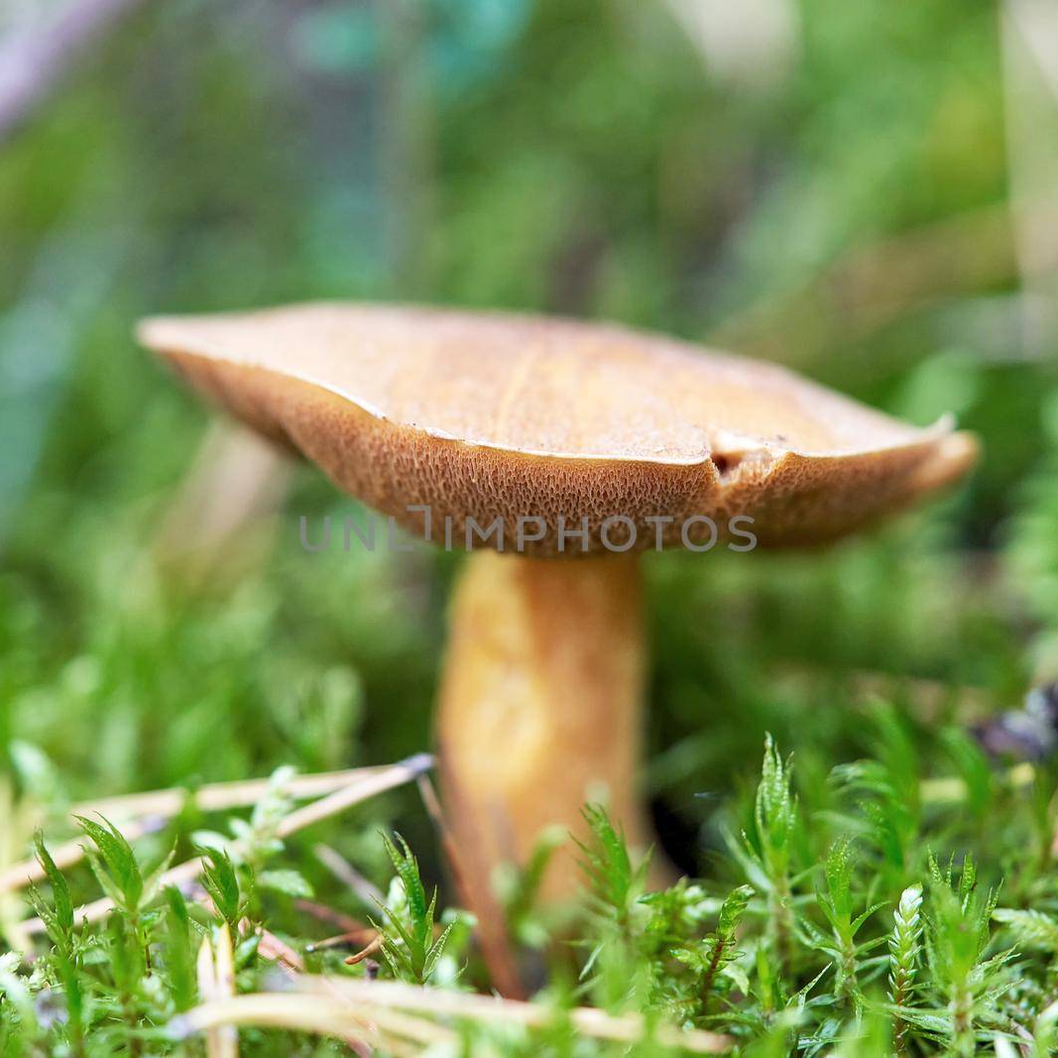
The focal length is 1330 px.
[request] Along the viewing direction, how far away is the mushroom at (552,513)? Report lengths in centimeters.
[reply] 9.1
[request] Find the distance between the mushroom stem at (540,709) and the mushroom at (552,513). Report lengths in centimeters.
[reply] 2.7
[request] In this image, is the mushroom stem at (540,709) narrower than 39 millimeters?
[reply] Yes.
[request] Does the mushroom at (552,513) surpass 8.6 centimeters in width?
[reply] No.
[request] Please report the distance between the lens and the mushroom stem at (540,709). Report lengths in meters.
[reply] 0.113
